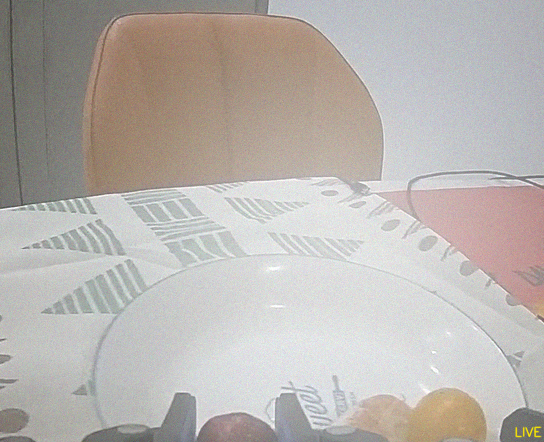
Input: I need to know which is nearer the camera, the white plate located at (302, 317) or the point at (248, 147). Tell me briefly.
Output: The white plate located at (302, 317), it seems.
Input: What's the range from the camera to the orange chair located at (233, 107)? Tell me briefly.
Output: I'd estimate 81.7 cm.
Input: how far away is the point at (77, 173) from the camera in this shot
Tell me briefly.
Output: It's roughly 167.8 cm from the lens.
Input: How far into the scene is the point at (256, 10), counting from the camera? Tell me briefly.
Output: About 174.1 cm.
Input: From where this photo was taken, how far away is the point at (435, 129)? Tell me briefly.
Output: I'd estimate 117.5 cm.
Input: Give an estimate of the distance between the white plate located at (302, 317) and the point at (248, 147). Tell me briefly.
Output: Close to 54.7 cm.
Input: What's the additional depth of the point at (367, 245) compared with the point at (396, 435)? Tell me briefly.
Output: Roughly 21.4 cm.
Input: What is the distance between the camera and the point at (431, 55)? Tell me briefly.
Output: Estimated at 114.9 cm.
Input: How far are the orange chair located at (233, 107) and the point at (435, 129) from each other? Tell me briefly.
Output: It's about 56.0 cm.
